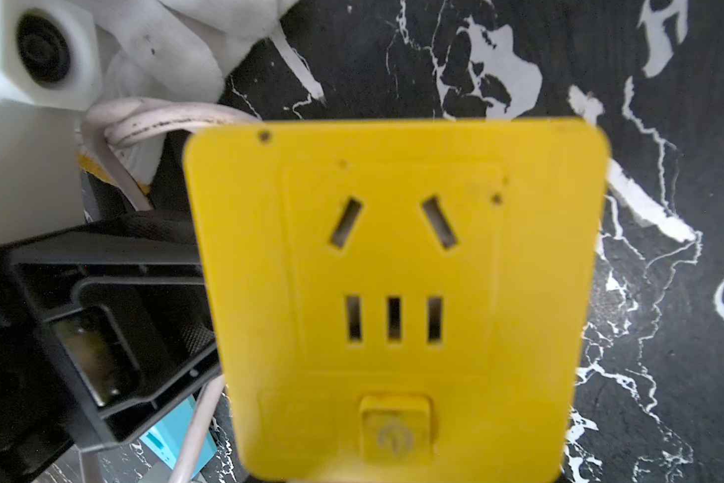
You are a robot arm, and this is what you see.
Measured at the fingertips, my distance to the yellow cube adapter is 6.9 cm.
